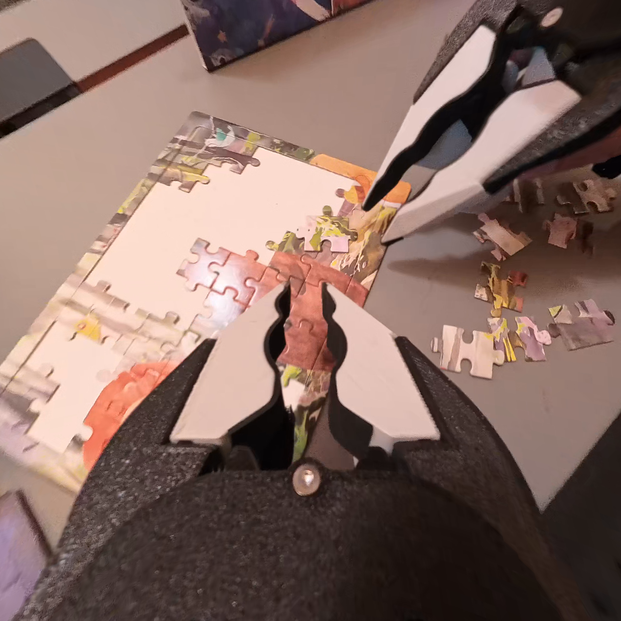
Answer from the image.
So is the spot at pixel 525,31 further from the camera than 5 centimeters, would you say? Return JSON. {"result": true}
Is the spot at pixel 256,350 less than 7.1 centimeters away from where the picture was taken? Return JSON. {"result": false}
So how much further back is the spot at pixel 208,307 than the spot at pixel 484,147, then, in centimeters? Return JSON. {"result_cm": 6.6}
Find the depth of the spot at pixel 586,541. Measure in centimeters. Return JSON. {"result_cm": 13.7}
Would you say the spot at pixel 401,290 lies more than 40 centimeters from where the camera is? Return JSON. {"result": false}
What's the distance from my viewpoint to the spot at pixel 435,98, in centimeters? Return JSON. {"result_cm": 14.6}
Let me check the distance from the spot at pixel 208,307 to the spot at pixel 401,290. Measure in centimeters. Return JSON. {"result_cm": 14.4}
What is the direct line distance between the spot at pixel 586,541 and the spot at pixel 484,147, in centimeters? Return JSON. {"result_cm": 21.0}
